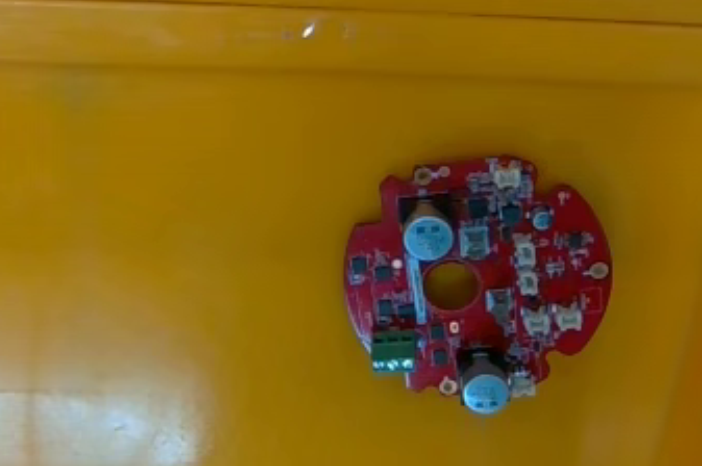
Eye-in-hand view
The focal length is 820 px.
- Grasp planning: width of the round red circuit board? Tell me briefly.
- The true width of the round red circuit board is 3.5 inches.
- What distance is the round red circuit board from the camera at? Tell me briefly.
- Measured from the camera, the round red circuit board is 10.9 inches away.
